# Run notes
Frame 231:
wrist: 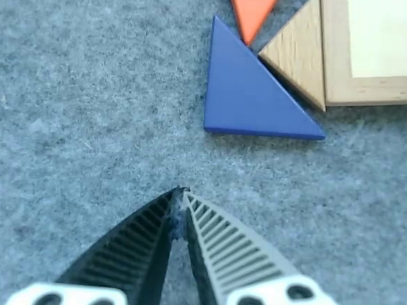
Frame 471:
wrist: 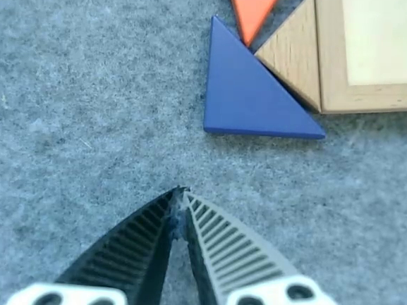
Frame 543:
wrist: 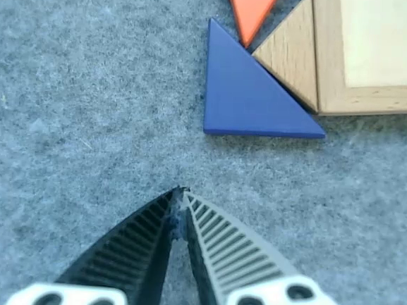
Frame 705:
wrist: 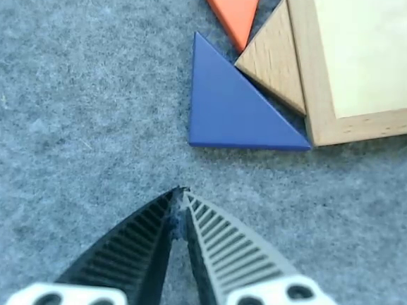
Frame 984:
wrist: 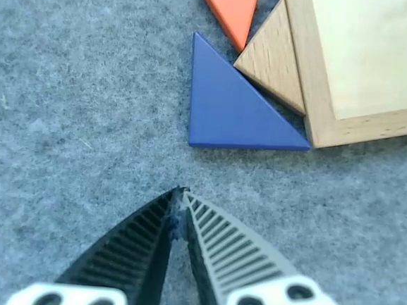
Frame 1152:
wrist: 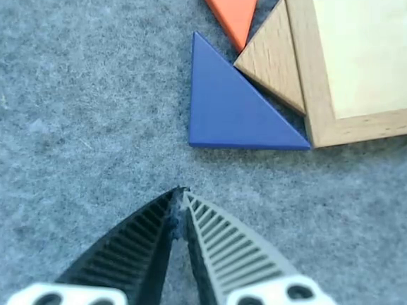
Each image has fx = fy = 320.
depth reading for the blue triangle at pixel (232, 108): 12.0 cm.
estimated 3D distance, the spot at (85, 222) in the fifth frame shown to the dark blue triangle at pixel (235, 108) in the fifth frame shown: 7.9 cm.
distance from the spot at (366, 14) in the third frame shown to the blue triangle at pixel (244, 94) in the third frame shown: 5.5 cm.
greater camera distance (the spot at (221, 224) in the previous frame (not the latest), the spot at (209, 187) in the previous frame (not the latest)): The spot at (209, 187) in the previous frame (not the latest).
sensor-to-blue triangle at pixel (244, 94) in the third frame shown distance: 11.8 cm.
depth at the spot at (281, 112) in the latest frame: 12.6 cm.
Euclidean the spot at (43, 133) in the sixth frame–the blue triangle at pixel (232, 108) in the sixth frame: 8.1 cm.
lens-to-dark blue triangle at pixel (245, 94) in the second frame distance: 11.9 cm.
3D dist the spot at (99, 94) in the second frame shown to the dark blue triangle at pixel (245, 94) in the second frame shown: 6.2 cm.
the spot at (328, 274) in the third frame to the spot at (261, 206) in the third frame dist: 3.6 cm.
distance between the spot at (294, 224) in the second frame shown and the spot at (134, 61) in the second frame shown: 9.3 cm.
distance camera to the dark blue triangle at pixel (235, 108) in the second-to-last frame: 12.0 cm.
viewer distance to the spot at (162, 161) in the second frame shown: 13.1 cm.
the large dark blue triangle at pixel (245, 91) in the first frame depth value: 11.9 cm.
